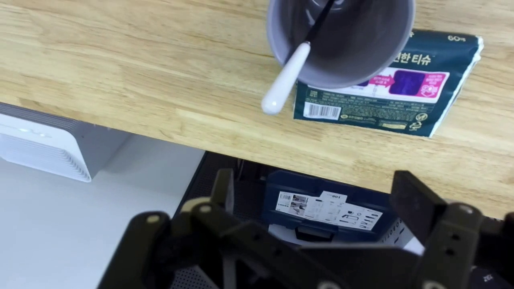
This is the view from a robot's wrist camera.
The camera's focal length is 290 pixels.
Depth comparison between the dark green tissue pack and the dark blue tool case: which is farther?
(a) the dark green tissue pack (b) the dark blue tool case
b
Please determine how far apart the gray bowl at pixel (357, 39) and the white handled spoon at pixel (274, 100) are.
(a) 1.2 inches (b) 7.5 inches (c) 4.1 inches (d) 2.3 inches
c
